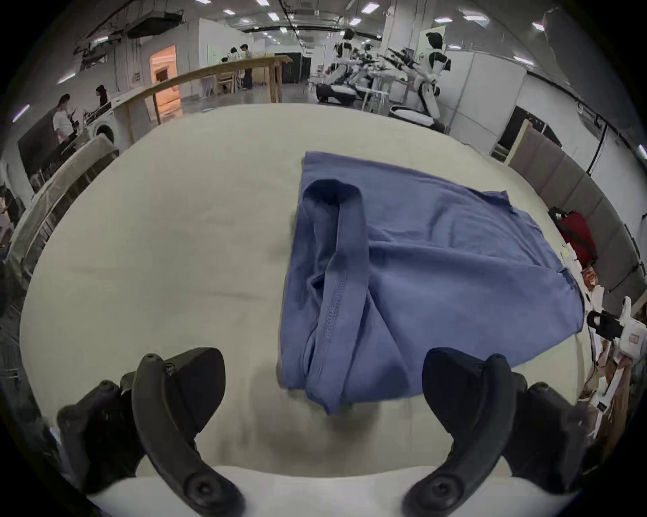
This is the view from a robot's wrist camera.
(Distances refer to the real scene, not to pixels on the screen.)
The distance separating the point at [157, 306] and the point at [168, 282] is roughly 2.5 centimetres.
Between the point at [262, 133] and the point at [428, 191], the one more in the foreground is the point at [428, 191].
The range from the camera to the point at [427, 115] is 171.9 centimetres.
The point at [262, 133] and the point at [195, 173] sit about 19.9 centimetres from each other.
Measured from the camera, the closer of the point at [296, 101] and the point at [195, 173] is the point at [195, 173].
